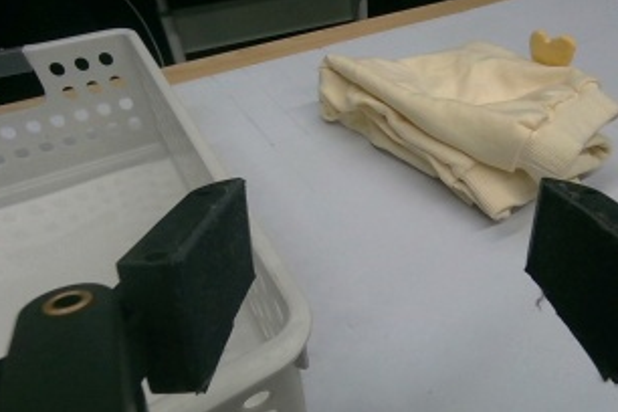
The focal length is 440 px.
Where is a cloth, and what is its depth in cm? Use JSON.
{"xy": [489, 118], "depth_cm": 25.5}
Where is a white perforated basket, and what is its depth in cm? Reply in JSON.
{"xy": [67, 172], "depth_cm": 30.7}
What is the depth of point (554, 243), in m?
0.100
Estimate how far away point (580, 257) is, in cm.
9.1
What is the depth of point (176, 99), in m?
0.217
